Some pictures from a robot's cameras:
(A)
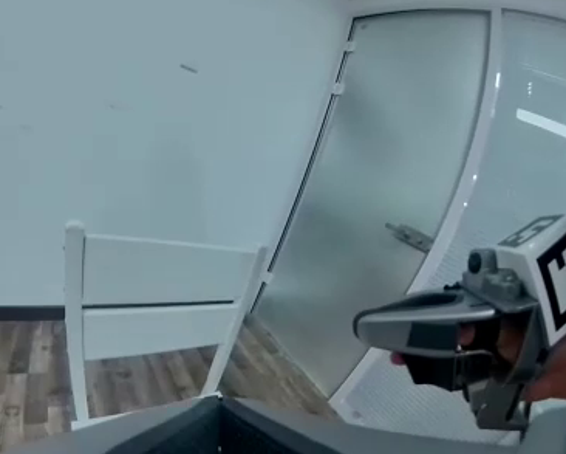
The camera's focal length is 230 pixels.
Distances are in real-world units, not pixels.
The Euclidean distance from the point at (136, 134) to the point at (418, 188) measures 1.403 meters.
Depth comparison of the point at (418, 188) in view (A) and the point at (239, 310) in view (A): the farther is the point at (418, 188) in view (A).
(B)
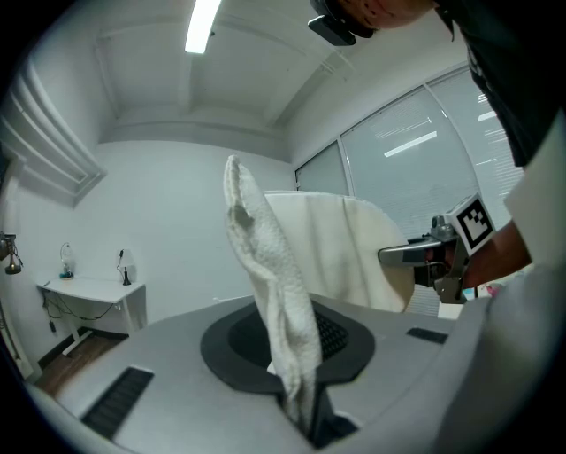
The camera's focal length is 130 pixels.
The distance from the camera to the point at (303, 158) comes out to 2.067 meters.
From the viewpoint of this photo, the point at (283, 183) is 2.143 meters away.
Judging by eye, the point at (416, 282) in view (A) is 1.114 meters from the camera.
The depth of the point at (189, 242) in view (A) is 1.336 meters.
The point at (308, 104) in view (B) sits 1.892 meters from the camera.
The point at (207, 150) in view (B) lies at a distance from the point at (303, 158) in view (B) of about 1.484 meters.
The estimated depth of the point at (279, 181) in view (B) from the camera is 2.114 meters.
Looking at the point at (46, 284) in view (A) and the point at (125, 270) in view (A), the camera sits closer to the point at (125, 270) in view (A).
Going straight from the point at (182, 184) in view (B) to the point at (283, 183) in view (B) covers 1.464 meters.
